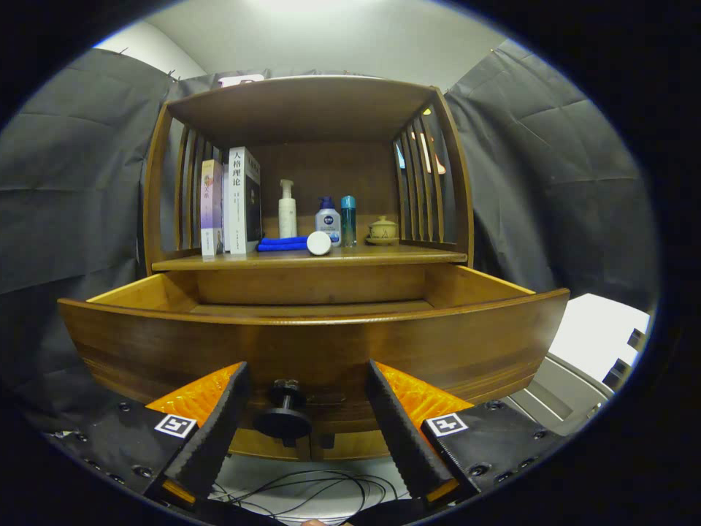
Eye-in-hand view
Input: Is distance camera to pixel (355, 399) smaller than 6cm? (Y/N)
Output: N
Input: For pixel (473, 201) and pixel (321, 307), which is farther from the camera? Reply in plain English.
Output: Between pixel (473, 201) and pixel (321, 307), the object deeper in the scene is pixel (473, 201).
Input: Which object lies further away from the lens, pixel (481, 248) or pixel (167, 355)? Reply in plain English.
Output: For pixel (481, 248) versus pixel (167, 355), the deeper object is pixel (481, 248).
